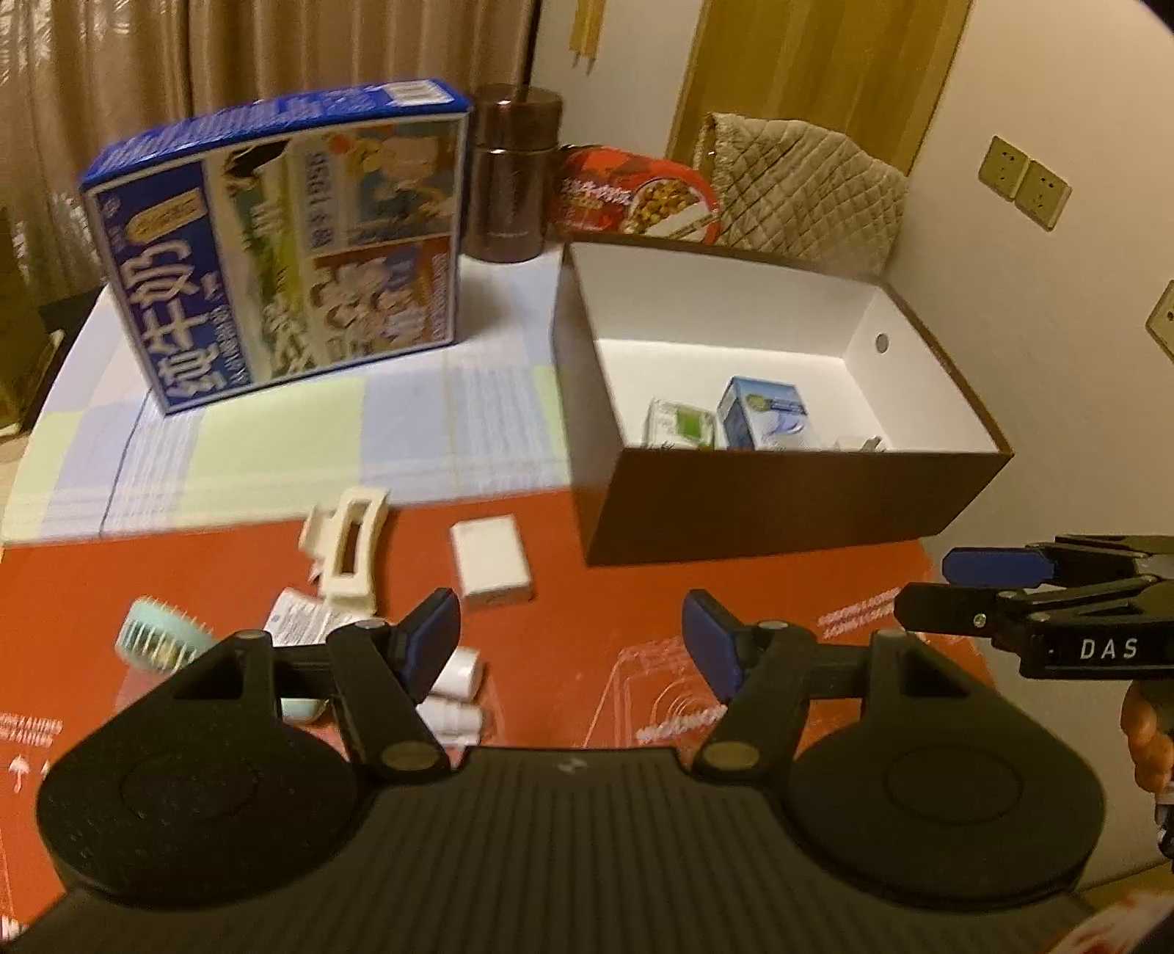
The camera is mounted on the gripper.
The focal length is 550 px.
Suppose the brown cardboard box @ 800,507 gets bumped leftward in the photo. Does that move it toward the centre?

yes

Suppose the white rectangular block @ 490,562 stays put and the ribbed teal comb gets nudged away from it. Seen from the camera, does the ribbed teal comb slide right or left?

left

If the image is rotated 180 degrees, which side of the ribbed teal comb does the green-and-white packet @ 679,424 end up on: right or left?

left

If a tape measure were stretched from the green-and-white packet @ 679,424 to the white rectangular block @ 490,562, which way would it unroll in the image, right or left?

left

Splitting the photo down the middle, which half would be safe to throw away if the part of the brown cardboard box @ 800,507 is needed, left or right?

left

